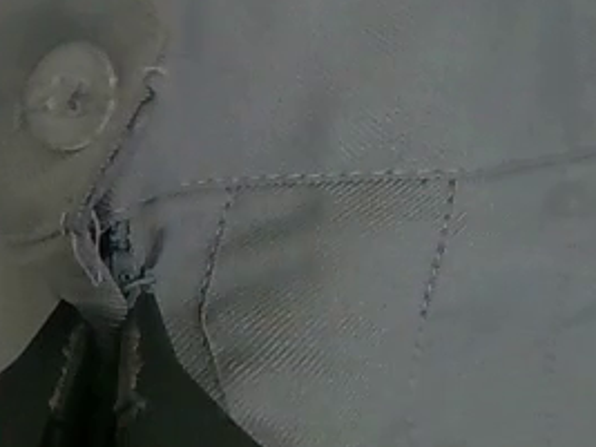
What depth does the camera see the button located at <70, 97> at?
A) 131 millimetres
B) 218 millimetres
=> A)
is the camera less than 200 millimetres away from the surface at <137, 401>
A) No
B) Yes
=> B)
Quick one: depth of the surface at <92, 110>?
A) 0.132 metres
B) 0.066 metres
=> A)
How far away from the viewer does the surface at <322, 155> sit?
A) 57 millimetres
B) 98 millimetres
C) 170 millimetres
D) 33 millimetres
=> C)
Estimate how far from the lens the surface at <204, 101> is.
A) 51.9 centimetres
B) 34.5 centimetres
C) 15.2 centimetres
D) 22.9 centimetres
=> C)
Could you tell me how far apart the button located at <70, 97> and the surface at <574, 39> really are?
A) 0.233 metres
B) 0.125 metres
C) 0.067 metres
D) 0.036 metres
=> B)
